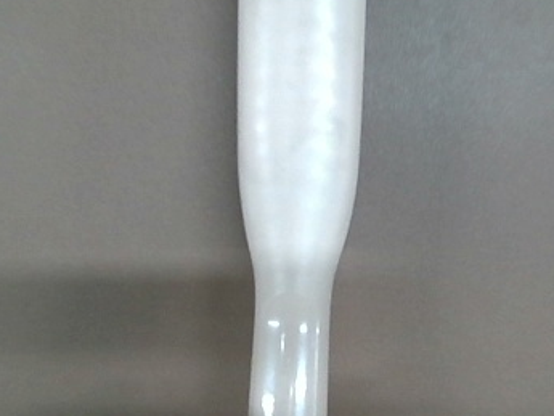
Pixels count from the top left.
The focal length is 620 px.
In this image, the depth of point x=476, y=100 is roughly twenty-three centimetres.
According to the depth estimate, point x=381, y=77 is twenty-three centimetres from the camera.
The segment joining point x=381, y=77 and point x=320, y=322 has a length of ten centimetres.
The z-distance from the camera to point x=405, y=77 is twenty-three centimetres.
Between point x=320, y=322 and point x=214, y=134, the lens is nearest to point x=320, y=322.
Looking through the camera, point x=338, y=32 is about nineteen centimetres away.
